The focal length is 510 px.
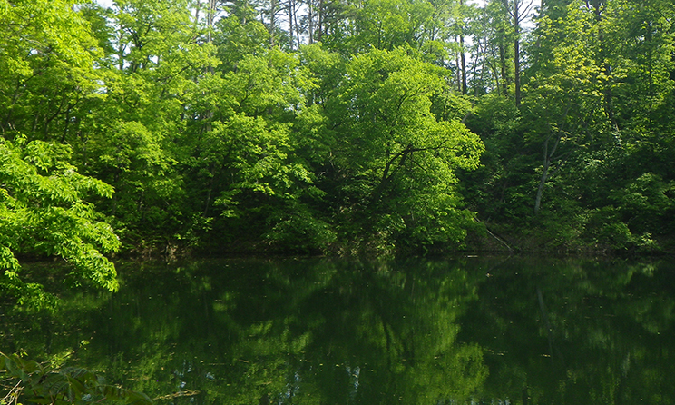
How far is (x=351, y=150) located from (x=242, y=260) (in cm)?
897

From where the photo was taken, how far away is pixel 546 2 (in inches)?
1454

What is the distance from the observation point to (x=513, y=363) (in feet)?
24.1

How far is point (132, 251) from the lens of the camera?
22221 mm

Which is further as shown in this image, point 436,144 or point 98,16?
point 436,144

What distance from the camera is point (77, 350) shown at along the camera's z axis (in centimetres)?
777

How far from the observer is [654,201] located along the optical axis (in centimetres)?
2489

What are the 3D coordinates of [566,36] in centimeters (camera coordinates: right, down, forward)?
(1361, -984, 3039)

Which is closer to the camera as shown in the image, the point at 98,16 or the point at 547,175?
the point at 98,16

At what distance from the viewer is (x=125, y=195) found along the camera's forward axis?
21844mm

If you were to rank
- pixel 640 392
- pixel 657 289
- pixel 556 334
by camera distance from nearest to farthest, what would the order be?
pixel 640 392
pixel 556 334
pixel 657 289

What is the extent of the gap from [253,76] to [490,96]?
17763mm

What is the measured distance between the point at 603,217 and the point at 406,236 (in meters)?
10.1

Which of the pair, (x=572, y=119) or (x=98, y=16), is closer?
(x=98, y=16)

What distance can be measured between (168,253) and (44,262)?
5.04 meters

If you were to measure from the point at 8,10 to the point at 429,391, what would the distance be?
9.97 m

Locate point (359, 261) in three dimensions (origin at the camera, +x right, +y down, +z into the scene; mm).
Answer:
(973, 2603, 22423)

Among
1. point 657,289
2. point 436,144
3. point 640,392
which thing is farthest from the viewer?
point 436,144

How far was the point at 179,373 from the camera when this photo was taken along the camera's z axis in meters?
6.80

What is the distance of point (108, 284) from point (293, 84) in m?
20.6

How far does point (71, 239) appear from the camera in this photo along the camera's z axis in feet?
23.3

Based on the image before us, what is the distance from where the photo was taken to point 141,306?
454 inches

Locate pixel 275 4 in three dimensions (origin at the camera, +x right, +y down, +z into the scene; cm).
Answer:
(-405, -1286, 3337)
